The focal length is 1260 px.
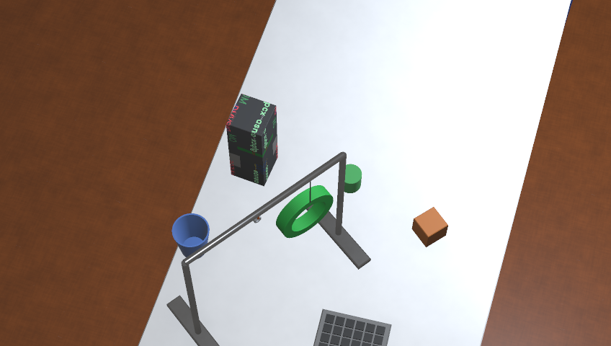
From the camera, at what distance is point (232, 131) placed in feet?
7.57

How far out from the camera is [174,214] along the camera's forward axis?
10.869 ft

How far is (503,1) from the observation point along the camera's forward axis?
2.66 meters

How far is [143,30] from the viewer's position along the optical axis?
359.2cm

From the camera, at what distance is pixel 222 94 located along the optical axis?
3491 millimetres

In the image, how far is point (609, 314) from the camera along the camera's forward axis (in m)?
3.18

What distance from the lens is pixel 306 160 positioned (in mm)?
2479

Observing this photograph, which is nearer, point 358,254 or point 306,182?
point 306,182

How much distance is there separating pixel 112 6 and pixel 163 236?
757mm

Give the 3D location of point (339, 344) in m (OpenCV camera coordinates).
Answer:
(0.061, 0.312, 2.281)

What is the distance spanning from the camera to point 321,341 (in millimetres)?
2282

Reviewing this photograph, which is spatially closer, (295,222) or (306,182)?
(306,182)

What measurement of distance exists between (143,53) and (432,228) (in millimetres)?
1456

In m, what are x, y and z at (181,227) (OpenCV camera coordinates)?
(-0.233, 0.102, 2.352)

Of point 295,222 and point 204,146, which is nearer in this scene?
point 295,222

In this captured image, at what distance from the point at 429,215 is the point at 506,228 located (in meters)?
0.16

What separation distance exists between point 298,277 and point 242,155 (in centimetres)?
25.4
